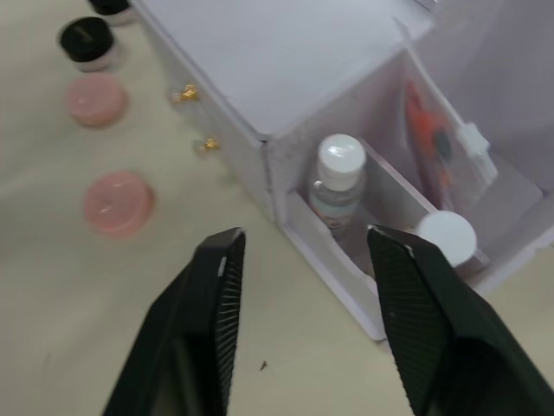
- After a horizontal flip of the picture, would the gold knob near (189,94) sit further to the right or left than the white cap near (341,162)? Return JSON.
- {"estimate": "right"}
- Would 'it's to the left of the white cap near (341,162)' be a correct hint for locating the gold knob near (189,94) in this photo? Return JSON.
- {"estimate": "yes"}
- Which is less likely to get stuck when fed through a small hole, the round pink compact near (119,198) or the white cap near (341,162)? Return JSON.
- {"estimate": "the white cap"}
- Should the robot plan a wider path for the round pink compact near (119,198) than for the white cap near (341,162)? Return JSON.
- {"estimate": "yes"}
- Cutting away the image from the top down, is the round pink compact near (119,198) gone before the gold knob near (189,94)? Return JSON.
- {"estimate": "no"}
